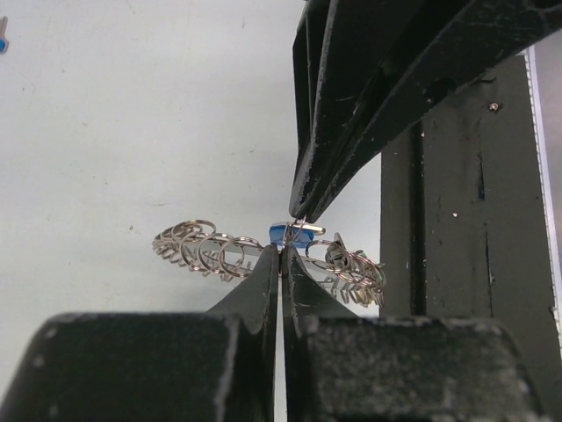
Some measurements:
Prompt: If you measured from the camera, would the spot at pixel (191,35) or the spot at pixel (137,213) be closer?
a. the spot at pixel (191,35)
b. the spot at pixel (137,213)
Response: b. the spot at pixel (137,213)

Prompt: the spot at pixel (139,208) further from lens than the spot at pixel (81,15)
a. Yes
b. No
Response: b. No

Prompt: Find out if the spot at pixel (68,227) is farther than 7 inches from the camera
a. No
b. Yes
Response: b. Yes

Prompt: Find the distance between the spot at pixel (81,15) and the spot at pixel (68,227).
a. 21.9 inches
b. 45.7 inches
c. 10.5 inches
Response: c. 10.5 inches

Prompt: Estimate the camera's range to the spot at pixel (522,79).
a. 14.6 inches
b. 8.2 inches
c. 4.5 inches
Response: a. 14.6 inches

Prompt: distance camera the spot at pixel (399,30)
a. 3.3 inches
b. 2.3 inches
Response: a. 3.3 inches

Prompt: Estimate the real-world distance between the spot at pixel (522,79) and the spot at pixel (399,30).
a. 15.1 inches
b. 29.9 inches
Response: a. 15.1 inches

